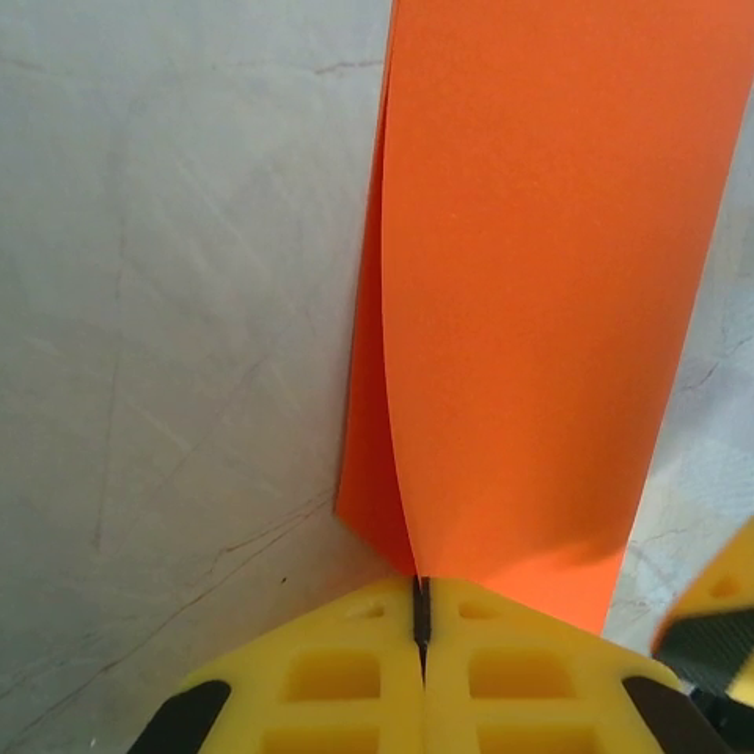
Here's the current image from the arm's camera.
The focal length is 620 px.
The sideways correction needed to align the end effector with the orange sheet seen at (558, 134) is 0.021 m to the right.
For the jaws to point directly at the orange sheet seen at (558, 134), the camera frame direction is up.
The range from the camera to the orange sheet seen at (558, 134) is 0.094 m.
